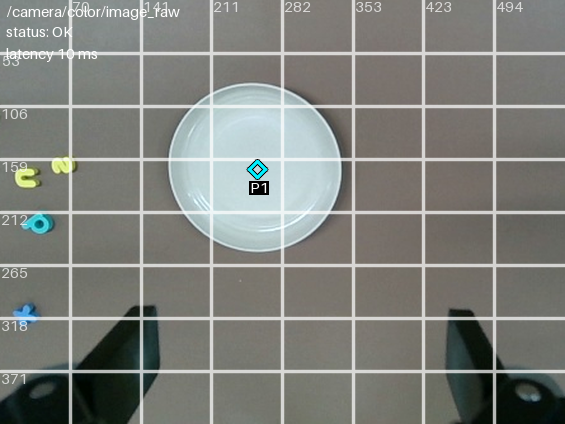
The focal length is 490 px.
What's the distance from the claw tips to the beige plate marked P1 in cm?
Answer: 42.8
